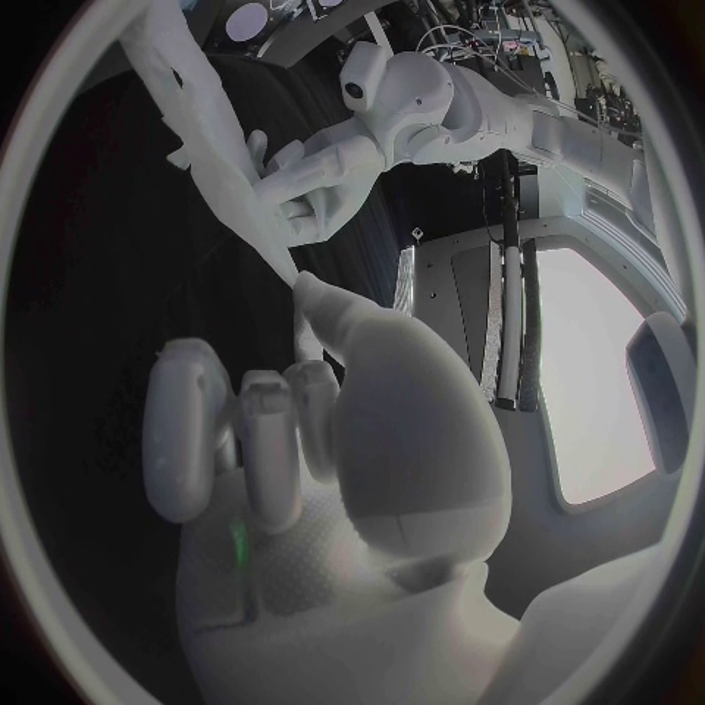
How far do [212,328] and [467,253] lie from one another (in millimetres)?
2359

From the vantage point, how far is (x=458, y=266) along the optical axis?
5.992 feet

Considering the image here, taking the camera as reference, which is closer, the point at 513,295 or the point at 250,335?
the point at 513,295

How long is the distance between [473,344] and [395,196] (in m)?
1.710

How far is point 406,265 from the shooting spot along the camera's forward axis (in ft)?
7.232

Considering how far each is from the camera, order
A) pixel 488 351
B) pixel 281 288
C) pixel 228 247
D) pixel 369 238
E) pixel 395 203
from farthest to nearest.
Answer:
1. pixel 395 203
2. pixel 369 238
3. pixel 281 288
4. pixel 228 247
5. pixel 488 351

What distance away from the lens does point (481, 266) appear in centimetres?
168.7

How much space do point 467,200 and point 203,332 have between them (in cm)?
270.6

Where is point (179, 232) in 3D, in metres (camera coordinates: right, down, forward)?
(-0.454, -0.259, 0.389)

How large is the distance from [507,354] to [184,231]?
86.0 cm

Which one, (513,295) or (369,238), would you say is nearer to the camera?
(513,295)

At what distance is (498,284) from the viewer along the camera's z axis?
0.413 metres

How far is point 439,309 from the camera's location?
1.652 metres

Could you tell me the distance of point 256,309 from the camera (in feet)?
2.023

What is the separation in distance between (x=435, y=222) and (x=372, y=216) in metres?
1.047

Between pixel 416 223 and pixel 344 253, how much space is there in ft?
5.288

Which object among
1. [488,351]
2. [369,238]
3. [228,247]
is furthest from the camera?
[369,238]

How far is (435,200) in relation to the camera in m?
2.002

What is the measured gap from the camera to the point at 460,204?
1.926 meters

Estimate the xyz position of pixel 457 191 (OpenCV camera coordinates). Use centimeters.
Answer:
(130.4, -151.1, 184.3)

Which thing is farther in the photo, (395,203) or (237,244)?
(395,203)

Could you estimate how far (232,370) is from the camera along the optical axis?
0.525m

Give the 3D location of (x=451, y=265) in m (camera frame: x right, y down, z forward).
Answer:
(1.120, -0.740, 1.879)
